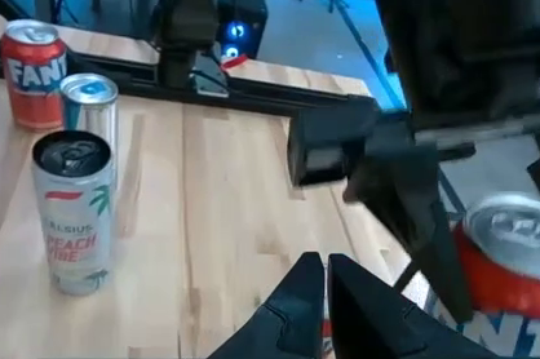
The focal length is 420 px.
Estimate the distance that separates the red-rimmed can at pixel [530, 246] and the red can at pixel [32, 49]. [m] 0.524 m
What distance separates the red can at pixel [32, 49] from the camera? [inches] 18.3 in
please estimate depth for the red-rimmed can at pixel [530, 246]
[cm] 17.0 cm
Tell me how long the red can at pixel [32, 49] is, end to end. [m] 0.132 m
